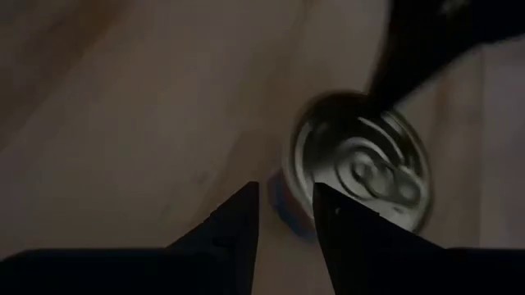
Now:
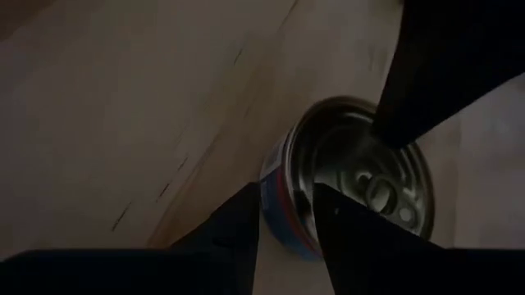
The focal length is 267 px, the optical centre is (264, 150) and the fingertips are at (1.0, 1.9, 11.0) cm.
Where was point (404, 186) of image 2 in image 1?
[402, 164]
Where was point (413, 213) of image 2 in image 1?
[414, 189]
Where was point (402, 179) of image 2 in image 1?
[399, 158]
